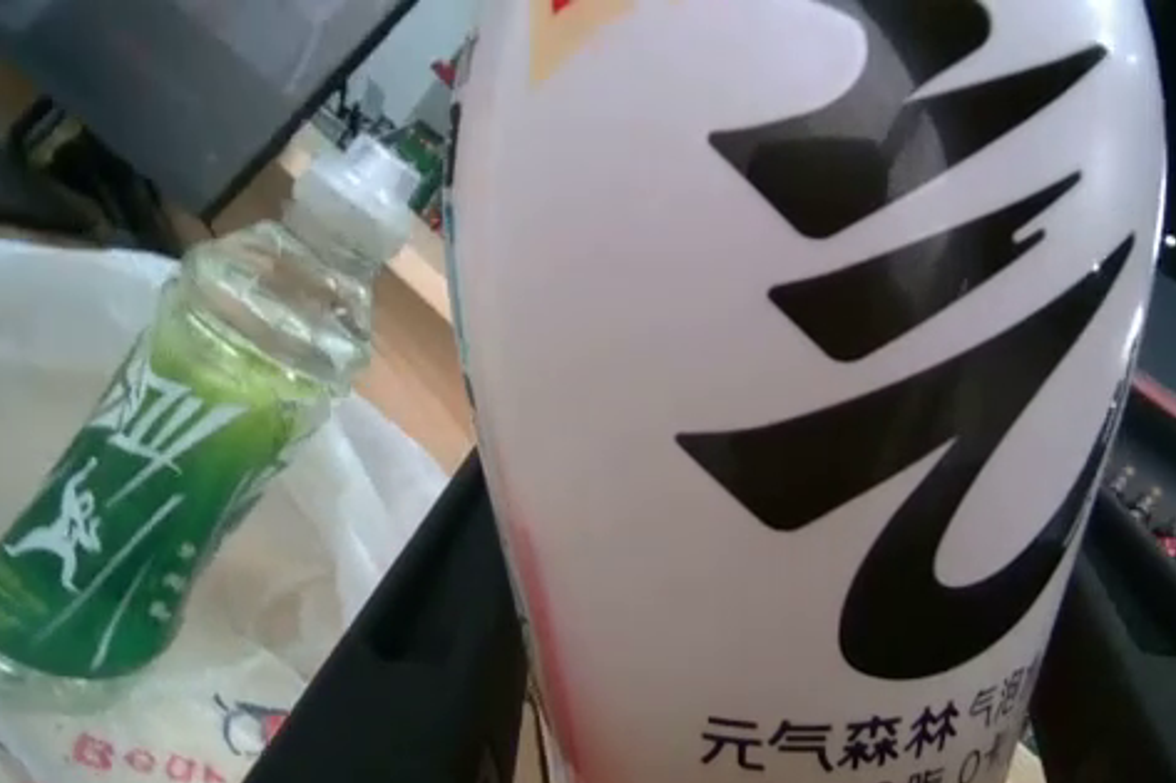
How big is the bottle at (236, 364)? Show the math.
True size ≈ 23.4 cm
Endpoints: (5, 694), (387, 151)
Size in pixels = √((387 - 5)² + (694 - 151)²) = 664 px
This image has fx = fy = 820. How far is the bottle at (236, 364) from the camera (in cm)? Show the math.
Depth = focal length × true size / size in pixels = 820 × 23.4 / 664 = 28.9 cm
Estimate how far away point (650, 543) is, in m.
0.065
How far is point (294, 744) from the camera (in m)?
0.069
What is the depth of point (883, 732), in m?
0.074
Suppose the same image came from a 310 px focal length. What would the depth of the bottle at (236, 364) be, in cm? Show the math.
Depth = focal length × true size / size in pixels = 310 × 23.4 / 664 = 10.9 cm
